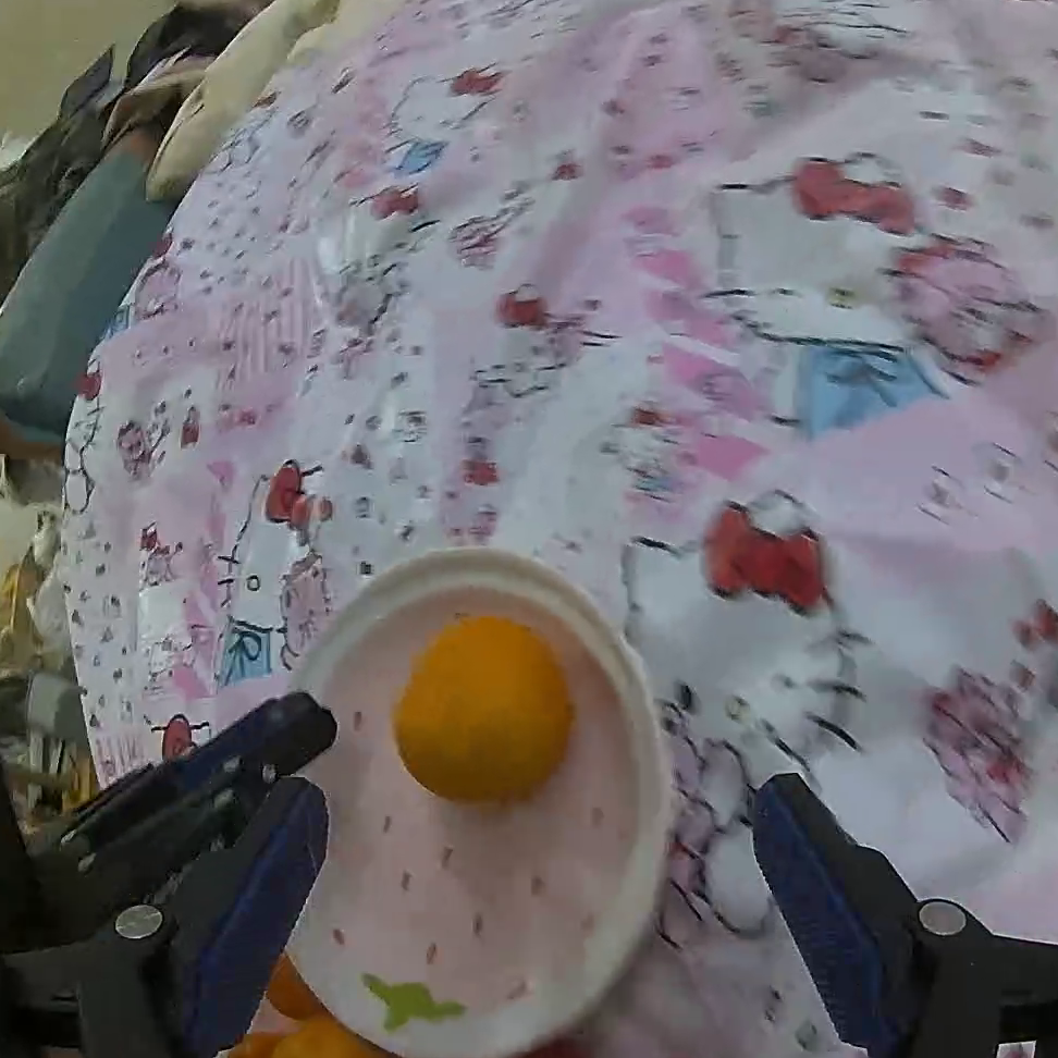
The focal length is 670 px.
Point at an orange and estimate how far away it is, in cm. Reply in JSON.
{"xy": [484, 712], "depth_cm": 20.9}
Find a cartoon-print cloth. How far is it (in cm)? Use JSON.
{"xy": [925, 294], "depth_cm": 18.3}
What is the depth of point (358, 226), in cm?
37.5
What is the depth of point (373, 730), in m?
0.291
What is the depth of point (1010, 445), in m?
0.160
